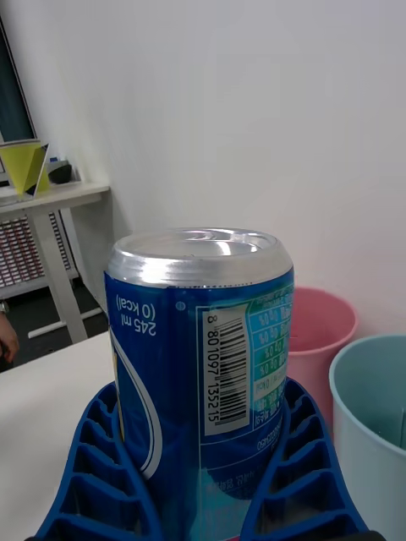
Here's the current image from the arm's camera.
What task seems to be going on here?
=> Picking up or moving a drink can
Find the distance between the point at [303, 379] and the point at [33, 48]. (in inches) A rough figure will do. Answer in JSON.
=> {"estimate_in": 92}
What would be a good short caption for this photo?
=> Blue drink can held by a gripper
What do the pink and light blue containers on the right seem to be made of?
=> They seem to be made of plastic.
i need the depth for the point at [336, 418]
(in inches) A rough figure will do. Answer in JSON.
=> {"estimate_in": 12}
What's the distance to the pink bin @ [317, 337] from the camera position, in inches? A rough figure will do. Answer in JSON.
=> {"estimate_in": 20}
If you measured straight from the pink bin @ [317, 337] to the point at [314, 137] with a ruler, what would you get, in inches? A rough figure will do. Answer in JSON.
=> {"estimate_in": 12}
